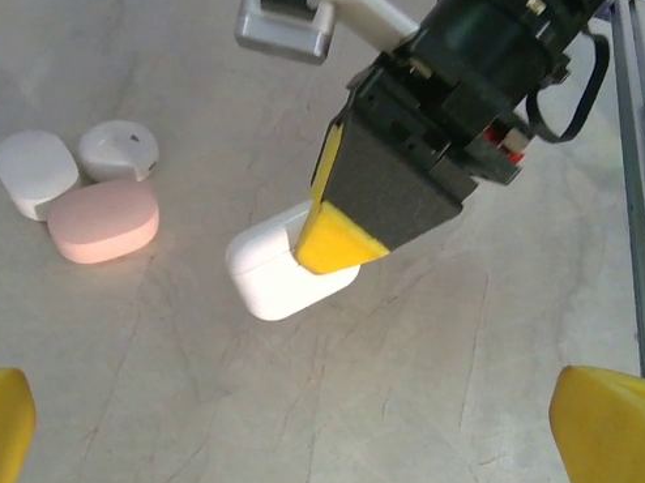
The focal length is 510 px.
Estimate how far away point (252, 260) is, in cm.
22.4
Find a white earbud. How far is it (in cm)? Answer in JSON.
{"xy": [116, 149], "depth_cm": 31.6}
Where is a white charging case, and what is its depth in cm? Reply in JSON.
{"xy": [276, 287], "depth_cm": 22.8}
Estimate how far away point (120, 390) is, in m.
0.24
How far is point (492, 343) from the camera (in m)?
0.29
